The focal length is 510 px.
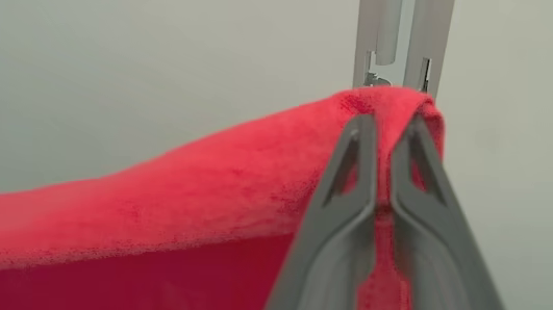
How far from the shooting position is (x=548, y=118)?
0.438 metres

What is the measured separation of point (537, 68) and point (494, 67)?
0.038 meters

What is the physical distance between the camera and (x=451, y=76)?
44.9 centimetres

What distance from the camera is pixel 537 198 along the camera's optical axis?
481mm

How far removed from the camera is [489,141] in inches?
18.43

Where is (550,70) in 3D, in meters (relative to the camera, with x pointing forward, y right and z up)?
(0.415, 0.238, 0.072)

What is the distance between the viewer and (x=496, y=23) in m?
0.411

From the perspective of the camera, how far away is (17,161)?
664mm

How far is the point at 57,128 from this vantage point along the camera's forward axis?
616mm

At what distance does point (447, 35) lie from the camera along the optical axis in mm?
432

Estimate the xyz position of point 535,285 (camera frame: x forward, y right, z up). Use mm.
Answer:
(533, 275, -141)

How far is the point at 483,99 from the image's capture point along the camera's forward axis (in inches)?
17.68

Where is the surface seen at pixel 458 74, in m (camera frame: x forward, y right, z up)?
(0.446, 0.165, 0.072)
